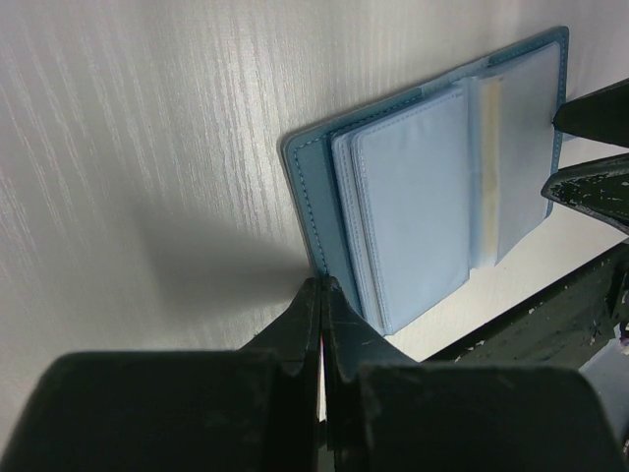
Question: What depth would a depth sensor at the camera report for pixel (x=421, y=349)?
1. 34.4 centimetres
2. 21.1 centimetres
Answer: 2

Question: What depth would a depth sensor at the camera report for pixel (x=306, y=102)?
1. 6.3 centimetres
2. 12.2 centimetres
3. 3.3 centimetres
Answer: 2

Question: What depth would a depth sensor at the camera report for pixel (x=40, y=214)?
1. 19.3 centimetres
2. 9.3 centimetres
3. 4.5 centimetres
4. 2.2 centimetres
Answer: 2

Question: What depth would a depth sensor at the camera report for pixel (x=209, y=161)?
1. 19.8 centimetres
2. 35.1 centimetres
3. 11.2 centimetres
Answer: 3

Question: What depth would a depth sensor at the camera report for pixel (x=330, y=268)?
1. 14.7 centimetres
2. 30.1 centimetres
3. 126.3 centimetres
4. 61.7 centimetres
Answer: 1

